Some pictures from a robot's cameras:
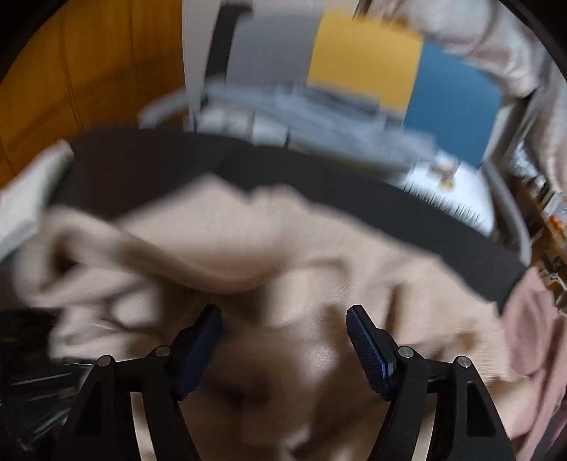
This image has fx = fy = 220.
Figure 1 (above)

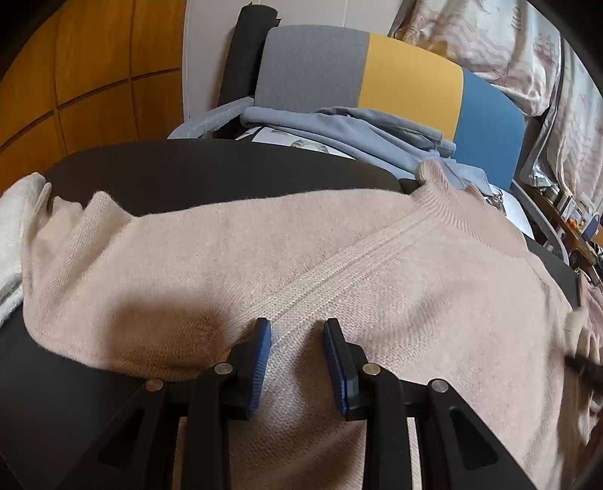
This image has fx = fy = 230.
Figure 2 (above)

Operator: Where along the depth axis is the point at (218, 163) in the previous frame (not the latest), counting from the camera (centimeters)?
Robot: about 30.0 cm
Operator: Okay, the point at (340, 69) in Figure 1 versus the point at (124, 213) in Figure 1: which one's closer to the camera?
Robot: the point at (124, 213) in Figure 1
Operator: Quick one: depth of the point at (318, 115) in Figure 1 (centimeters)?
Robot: about 55.4 cm
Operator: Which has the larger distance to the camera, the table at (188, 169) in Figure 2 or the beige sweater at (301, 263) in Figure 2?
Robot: the table
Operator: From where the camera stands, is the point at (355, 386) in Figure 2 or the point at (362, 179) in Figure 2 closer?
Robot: the point at (355, 386) in Figure 2
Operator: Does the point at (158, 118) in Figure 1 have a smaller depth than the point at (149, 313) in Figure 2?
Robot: no
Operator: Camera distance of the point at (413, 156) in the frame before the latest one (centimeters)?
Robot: about 49.1 cm
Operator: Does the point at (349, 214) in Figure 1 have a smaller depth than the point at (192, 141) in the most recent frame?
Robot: yes
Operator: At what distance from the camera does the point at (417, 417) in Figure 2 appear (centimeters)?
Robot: about 6.6 cm
